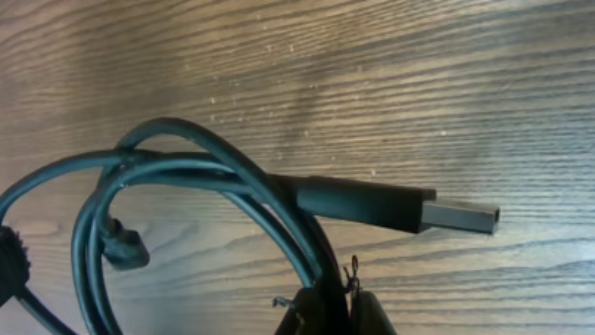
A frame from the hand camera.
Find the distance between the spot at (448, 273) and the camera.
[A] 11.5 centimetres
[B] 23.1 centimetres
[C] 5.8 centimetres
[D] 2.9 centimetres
[B]
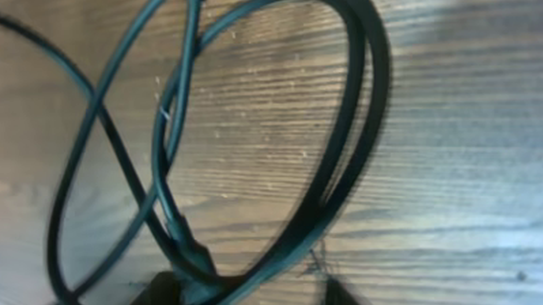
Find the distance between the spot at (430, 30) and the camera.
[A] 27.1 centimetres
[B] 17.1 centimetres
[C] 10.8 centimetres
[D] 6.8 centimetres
[B]
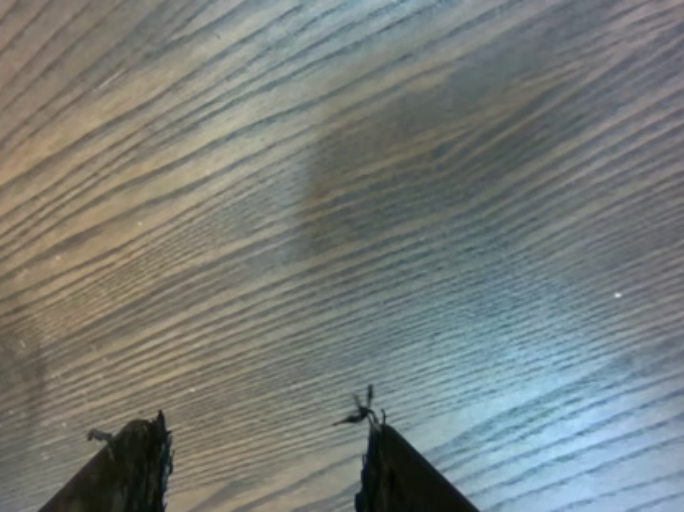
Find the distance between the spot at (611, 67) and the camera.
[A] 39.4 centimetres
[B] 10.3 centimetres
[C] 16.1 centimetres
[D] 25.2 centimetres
[C]
